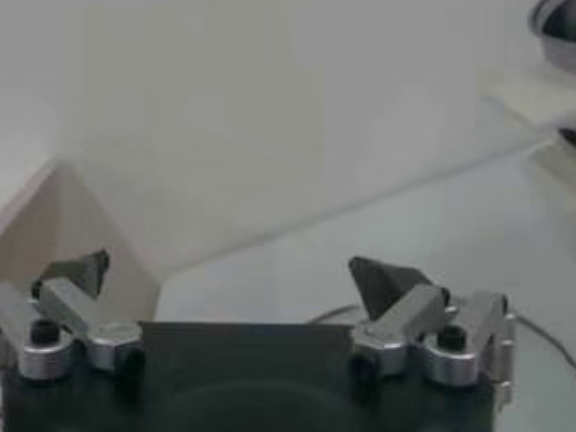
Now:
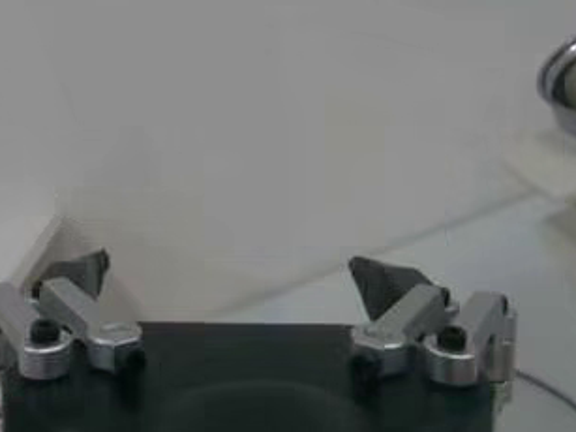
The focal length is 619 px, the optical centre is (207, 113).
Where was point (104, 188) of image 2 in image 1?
[100, 129]
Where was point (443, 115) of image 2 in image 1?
[440, 63]
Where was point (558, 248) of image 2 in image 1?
[541, 182]
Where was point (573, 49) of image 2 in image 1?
out of view
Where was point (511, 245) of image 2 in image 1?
[501, 192]
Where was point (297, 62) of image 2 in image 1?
[295, 6]
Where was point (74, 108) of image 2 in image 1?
[71, 48]
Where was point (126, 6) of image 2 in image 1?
out of view
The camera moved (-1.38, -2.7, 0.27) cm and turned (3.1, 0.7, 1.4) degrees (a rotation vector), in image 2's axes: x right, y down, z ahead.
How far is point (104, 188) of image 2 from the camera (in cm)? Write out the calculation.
In image 1: (100, 129)
Lens distortion: small
Corrected for the turn = (100, 129) rotated by (-3.1, -0.7, -1.4) degrees = (93, 165)
Shift in y = 165 − 188 = -23 px
Pixels from centre = 165 − 113 = 52 px
Depth = (focal length × move down − pixels from centre × move ahead) / shift = (619 × (-2.7) − 52 × 0.27) / (-23) = (-1671.3 − 14.04) / (-23) = -1685.34 / (-23) = 73.3 cm
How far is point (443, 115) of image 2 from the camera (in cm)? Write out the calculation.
In image 1: (440, 63)
Lens distortion: small
Corrected for the turn = (440, 63) rotated by (-3.1, -0.7, -1.4) degrees = (430, 91)
Shift in y = 91 − 115 = -24 px
Pixels from centre = 91 − 113 = -22 px
Depth = (focal length × move down − pixels from centre × move ahead) / shift = (619 × (-2.7) − (-22) × 0.27) / (-24) = (-1671.3 − (-5.94)) / (-24) = -1665.36 / (-24) = 69.4 cm
